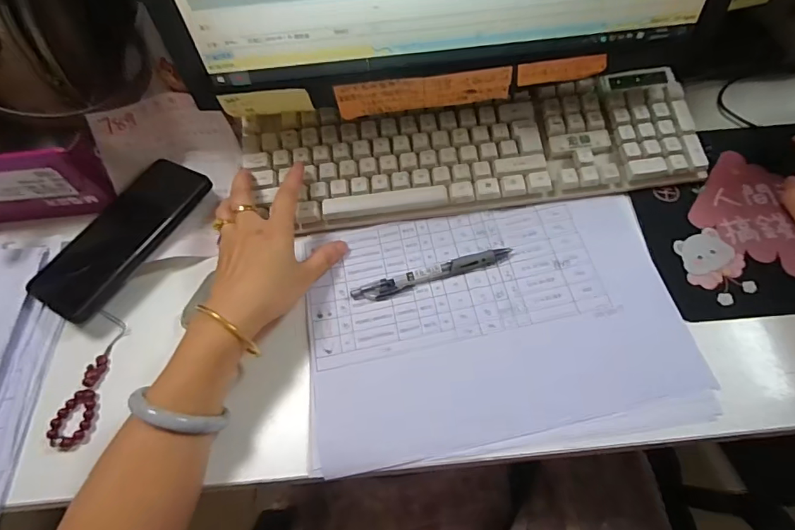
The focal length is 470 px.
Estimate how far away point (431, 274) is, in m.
0.395
